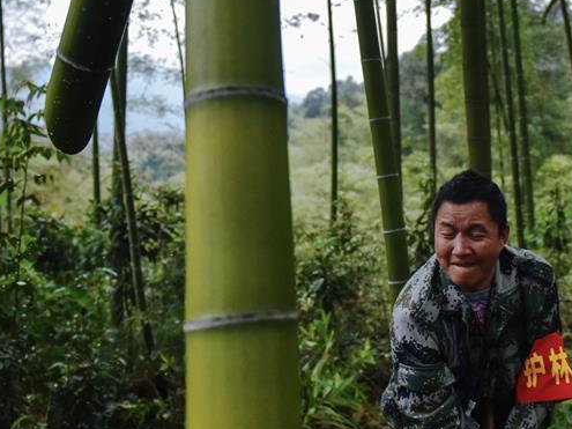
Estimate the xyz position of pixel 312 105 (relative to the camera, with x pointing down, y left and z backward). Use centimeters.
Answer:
(-396, -98, -2494)

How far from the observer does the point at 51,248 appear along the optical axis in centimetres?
451

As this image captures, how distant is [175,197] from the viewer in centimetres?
586

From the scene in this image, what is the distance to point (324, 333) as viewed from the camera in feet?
15.2

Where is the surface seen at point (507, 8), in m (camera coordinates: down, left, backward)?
(-3.40, -3.66, -11.09)

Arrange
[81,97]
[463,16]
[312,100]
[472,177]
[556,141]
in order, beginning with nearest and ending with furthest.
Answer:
1. [81,97]
2. [472,177]
3. [463,16]
4. [556,141]
5. [312,100]

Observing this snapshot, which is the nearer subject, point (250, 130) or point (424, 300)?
point (250, 130)

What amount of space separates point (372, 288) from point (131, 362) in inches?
77.5

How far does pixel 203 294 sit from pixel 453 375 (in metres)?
1.17

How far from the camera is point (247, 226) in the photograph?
605 mm

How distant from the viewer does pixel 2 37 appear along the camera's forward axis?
249 inches

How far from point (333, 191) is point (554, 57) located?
1245 centimetres

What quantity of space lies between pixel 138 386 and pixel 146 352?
0.97 ft

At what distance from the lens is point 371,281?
17.9 ft

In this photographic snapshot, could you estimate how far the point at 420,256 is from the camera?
5106 millimetres

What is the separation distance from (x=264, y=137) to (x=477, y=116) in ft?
8.43

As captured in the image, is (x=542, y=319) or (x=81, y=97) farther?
(x=542, y=319)

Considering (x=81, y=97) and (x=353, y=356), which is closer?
(x=81, y=97)

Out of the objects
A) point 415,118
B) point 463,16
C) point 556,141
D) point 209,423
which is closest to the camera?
point 209,423

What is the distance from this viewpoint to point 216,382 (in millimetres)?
607

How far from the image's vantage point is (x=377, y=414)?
3.88 m

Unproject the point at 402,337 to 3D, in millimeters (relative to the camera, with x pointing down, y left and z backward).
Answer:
(286, -274, -1596)

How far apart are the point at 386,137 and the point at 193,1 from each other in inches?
74.4
